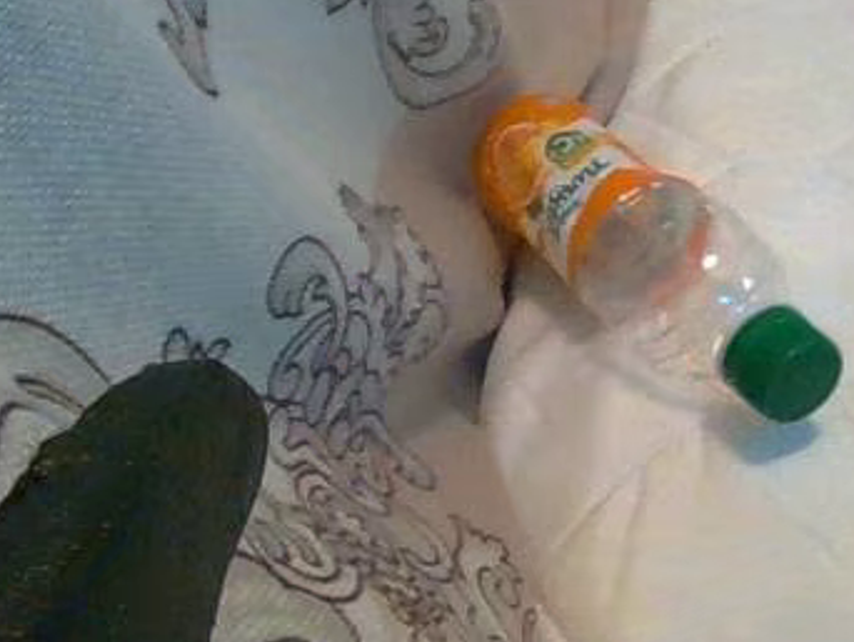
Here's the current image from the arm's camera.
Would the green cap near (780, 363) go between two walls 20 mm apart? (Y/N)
N.

